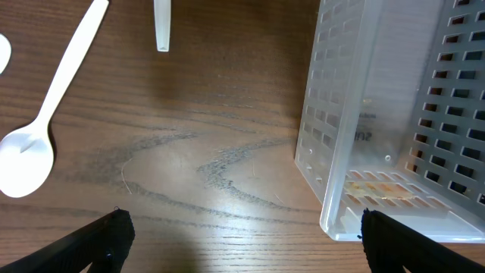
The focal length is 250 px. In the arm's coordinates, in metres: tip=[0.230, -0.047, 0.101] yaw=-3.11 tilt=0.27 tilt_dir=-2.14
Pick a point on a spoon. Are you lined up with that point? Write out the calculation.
Spoon: at (26, 147)
Spot straight below the gripper: (222, 146)
Gap right in the picture ≈ -0.144 m
Gap up in the picture ≈ 0.006 m
Picture right, in the arm's axes = (cos(yaw), sin(yaw)) = (cos(-3.11), sin(-3.11)) = (-1.000, -0.032)
Picture up, in the arm's axes = (-sin(yaw), cos(yaw)) = (0.032, -1.000)
Move = gap right × picture right + gap up × picture up = -0.144 × (-1.000, -0.032) + 0.006 × (0.032, -1.000) = (0.144, -0.001) m
Goal = tip + move = (0.230, -0.047) + (0.144, -0.001) = (0.374, -0.048) m
Length of the move = √(0.144² + (-0.001)²) = 0.144 m
Lined up (within 0.02 m)? 0.144 ≥ 0.02, so no
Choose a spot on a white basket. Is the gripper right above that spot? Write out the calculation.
White basket: at (389, 159)
Spot straight below the gripper: (222, 146)
Gap right in the picture ≈ 0.156 m
Gap up in the picture ≈ -0.018 m
Picture right, in the arm's axes = (cos(yaw), sin(yaw)) = (cos(-3.11), sin(-3.11)) = (-1.000, -0.032)
Picture up, in the arm's axes = (-sin(yaw), cos(yaw)) = (0.032, -1.000)
Move = gap right × picture right + gap up × picture up = 0.156 × (-1.000, -0.032) + (-0.018) × (0.032, -1.000) = (-0.157, 0.013) m
Goal = tip + move = (0.230, -0.047) + (-0.157, 0.013) = (0.073, -0.034) m
Length of the move = √((-0.157)² + 0.013²) = 0.158 m
Lined up (within 0.02 m)? 0.158 ≥ 0.02, so no
